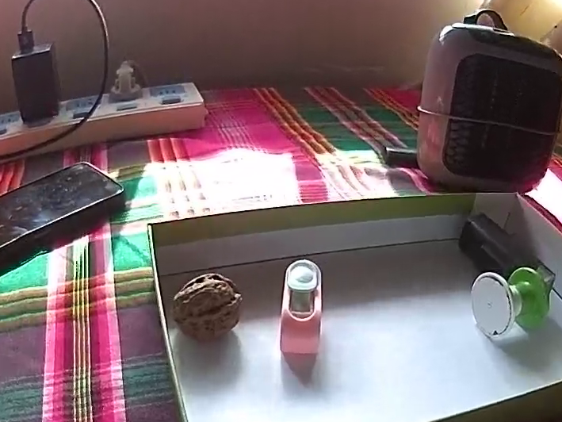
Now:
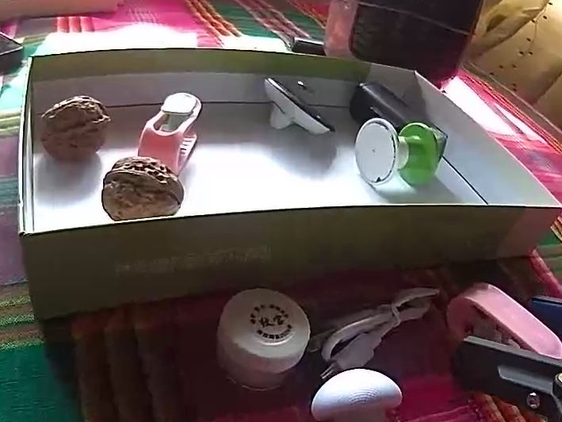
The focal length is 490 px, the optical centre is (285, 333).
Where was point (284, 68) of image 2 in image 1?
[393, 211]
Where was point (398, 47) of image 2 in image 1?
[489, 155]
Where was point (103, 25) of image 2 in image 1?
[197, 150]
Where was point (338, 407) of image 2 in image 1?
out of view
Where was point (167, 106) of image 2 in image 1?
[294, 281]
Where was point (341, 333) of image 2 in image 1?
out of view
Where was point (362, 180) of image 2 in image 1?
[480, 332]
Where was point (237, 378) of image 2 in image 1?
out of view
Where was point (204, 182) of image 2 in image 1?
[339, 355]
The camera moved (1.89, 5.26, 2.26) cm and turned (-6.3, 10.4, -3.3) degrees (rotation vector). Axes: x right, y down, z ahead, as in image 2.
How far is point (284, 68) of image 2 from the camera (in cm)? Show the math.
Match in image 1: (393, 211)
Lens distortion: too large to triangulate
Estimated depth ≈ 25.4 cm
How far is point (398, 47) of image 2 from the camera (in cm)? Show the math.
Match in image 1: (489, 155)
Lens distortion: too large to triangulate
Estimated depth ≈ 32.0 cm
